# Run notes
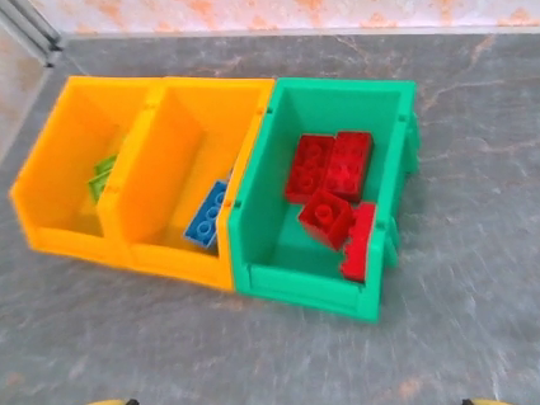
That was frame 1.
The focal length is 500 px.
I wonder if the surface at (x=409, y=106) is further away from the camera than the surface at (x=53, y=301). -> Nope
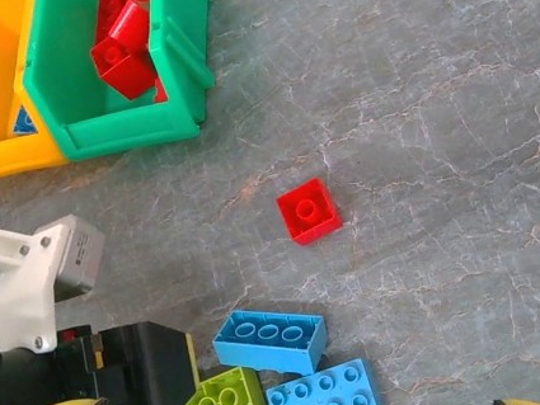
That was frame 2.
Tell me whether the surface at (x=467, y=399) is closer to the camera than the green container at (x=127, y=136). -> Yep
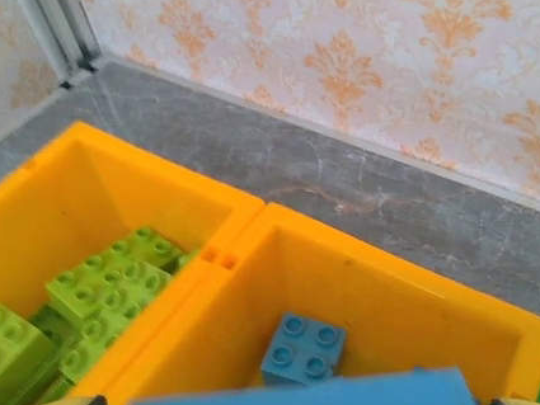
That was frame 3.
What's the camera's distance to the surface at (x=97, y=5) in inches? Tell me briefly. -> Somewhere near 18 inches.
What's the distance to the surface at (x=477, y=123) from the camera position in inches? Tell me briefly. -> Around 12 inches.
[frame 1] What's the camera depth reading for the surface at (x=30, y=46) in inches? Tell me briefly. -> The depth is 30 inches.
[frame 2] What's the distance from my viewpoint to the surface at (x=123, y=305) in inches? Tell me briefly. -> It's roughly 15 inches from the lens.
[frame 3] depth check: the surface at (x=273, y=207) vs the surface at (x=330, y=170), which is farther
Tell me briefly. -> The surface at (x=330, y=170) is more distant.
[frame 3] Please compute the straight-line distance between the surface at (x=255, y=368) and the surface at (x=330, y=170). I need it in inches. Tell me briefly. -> I'd say 6 inches.
